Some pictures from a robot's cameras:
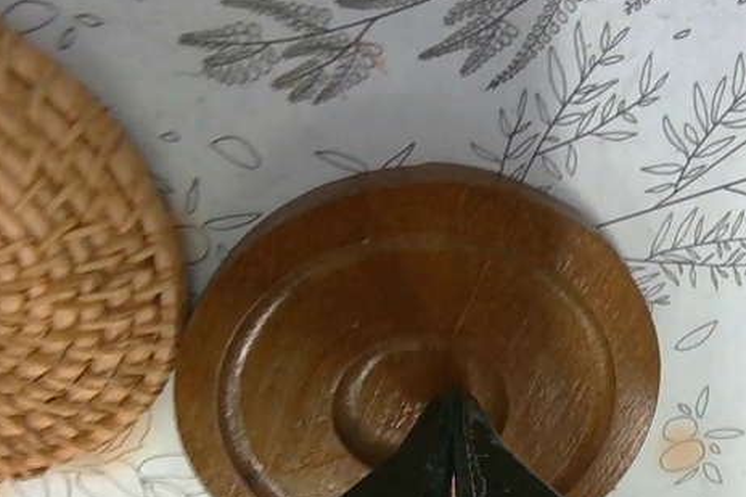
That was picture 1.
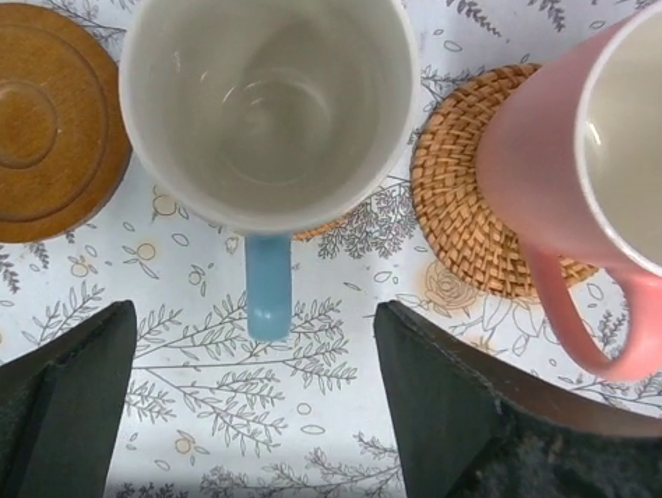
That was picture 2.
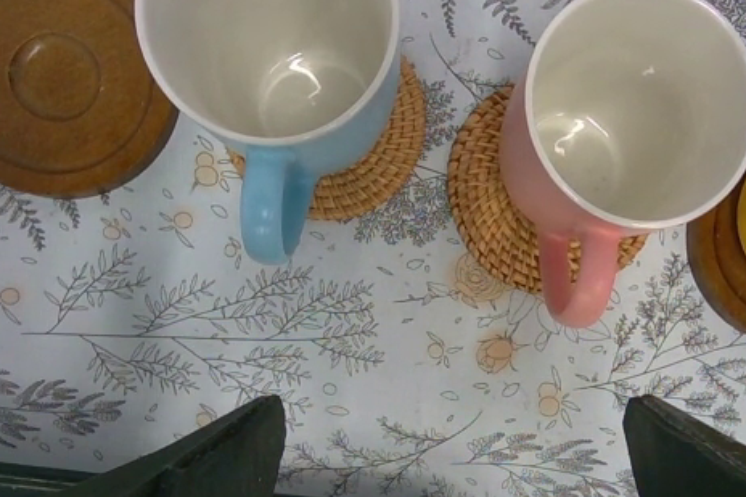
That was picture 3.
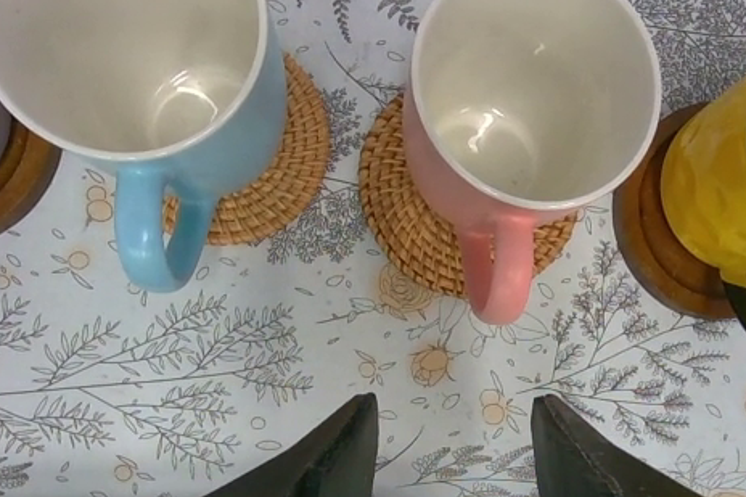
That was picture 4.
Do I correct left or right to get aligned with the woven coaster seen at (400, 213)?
Left.
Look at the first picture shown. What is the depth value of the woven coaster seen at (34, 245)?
11.9 cm.
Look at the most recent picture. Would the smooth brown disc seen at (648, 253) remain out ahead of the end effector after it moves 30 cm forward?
No.
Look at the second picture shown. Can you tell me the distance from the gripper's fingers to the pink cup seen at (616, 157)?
18.6 cm.
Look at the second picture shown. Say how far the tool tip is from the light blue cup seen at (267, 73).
13.4 cm.
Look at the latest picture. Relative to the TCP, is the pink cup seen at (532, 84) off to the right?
Yes.
